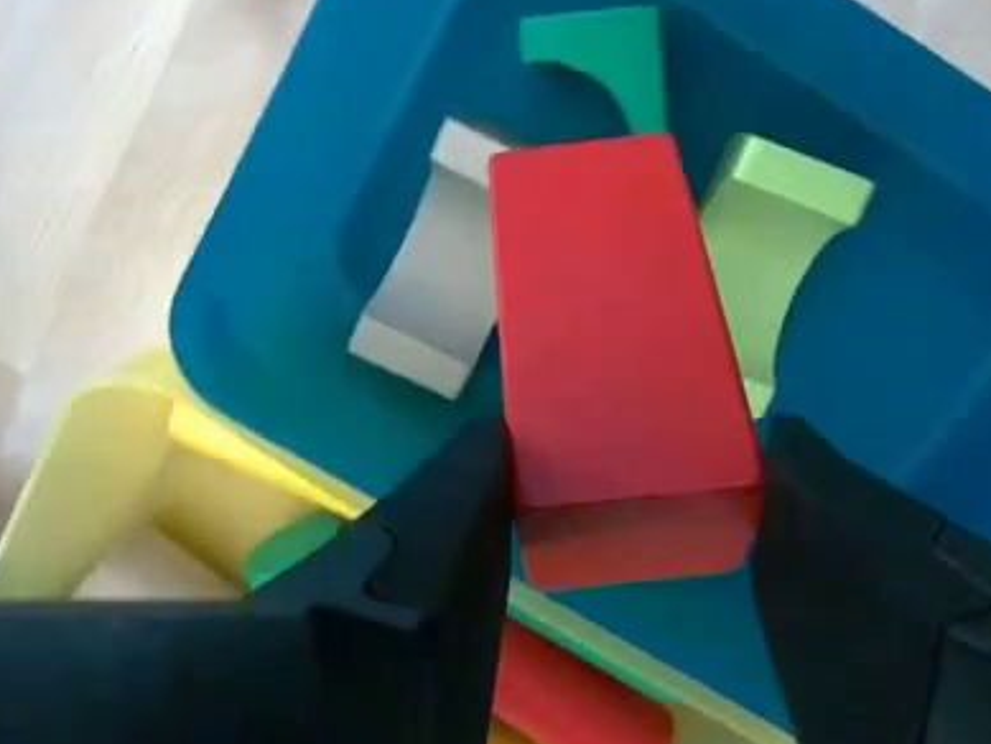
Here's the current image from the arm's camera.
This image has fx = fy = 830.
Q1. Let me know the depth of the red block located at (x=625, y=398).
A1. 10.2 cm.

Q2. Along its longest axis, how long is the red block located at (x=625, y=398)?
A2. 6.4 cm.

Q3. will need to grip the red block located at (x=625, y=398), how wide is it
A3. 2.9 cm.

